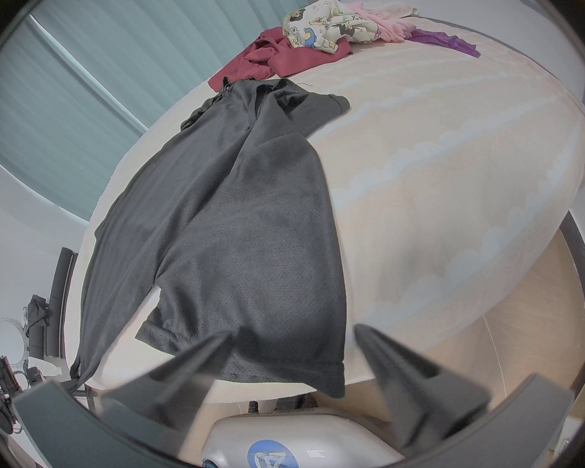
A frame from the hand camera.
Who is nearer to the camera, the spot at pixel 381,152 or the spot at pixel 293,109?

The spot at pixel 381,152

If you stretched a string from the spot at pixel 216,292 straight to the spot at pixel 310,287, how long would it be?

6.5 cm

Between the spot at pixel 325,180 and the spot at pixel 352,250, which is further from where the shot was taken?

The spot at pixel 325,180

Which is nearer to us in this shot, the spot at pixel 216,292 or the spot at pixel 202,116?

The spot at pixel 216,292

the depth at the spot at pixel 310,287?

9.2 cm

